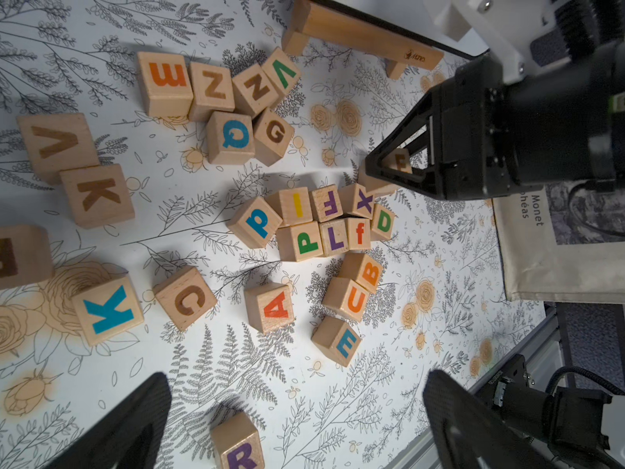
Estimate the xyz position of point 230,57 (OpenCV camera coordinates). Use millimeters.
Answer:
(-74, -148, 229)

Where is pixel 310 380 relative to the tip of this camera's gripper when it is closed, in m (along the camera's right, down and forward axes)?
(0.004, 0.083, 0.162)

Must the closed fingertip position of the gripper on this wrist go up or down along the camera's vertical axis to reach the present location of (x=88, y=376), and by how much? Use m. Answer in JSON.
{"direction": "down", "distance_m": 0.036}

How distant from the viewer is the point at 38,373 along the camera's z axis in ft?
0.484

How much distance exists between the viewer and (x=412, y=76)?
0.385 metres

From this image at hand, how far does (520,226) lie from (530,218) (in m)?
0.019

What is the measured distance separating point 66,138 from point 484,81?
0.227 m

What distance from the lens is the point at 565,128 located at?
133 millimetres

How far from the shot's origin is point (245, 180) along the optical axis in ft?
0.757

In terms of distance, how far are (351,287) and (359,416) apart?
0.465ft

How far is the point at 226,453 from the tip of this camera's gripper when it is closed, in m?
0.136

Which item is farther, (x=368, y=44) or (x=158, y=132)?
(x=368, y=44)

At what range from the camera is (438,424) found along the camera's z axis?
3.39 inches

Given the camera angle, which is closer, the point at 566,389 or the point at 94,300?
the point at 94,300

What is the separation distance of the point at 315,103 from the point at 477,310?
393 mm

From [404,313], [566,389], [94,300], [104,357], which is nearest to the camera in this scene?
[94,300]

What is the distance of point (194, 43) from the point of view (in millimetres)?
212

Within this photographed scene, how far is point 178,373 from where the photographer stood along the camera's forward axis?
191mm

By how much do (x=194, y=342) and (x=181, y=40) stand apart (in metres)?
0.228

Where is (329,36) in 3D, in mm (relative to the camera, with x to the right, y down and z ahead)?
(14, -163, 233)

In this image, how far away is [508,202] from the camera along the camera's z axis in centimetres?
48.6

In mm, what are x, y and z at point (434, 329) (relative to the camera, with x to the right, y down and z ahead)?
(166, 122, 377)

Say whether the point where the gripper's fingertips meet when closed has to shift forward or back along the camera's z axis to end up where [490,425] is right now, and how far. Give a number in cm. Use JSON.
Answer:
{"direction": "back", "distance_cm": 2.8}

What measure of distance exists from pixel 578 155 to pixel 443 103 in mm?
65

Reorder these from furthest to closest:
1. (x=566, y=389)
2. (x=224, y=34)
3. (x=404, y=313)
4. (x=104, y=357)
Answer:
(x=566, y=389), (x=404, y=313), (x=224, y=34), (x=104, y=357)

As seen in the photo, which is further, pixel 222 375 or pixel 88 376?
pixel 222 375

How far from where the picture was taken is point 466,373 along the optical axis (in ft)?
1.356
